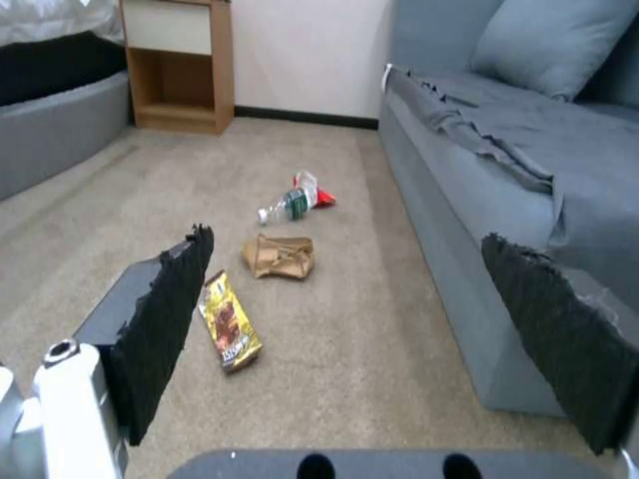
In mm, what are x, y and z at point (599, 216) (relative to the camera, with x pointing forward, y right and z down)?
(389, 340, -22)

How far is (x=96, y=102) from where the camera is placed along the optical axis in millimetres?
1220

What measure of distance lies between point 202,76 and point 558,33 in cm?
156.2

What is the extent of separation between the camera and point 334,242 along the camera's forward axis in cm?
92.9

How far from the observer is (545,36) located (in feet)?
3.471

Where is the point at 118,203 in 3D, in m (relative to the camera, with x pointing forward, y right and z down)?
(0.990, -0.620, -0.084)

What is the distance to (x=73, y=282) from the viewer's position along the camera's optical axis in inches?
27.88

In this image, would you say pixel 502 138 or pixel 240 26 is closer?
pixel 502 138

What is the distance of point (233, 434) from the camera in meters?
0.493

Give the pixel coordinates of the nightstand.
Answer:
(180, 62)

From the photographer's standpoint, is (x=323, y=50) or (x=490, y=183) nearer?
(x=490, y=183)

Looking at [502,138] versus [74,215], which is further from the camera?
[74,215]

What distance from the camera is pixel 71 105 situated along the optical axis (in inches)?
43.71

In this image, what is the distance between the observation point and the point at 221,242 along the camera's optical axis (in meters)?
0.881

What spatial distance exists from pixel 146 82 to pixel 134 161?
49.2 cm

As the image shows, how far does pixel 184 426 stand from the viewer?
495 millimetres

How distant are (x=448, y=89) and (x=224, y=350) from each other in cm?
79.5

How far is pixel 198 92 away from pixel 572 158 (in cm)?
169.6

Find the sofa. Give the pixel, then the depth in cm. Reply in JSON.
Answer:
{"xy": [506, 187], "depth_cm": 49.2}
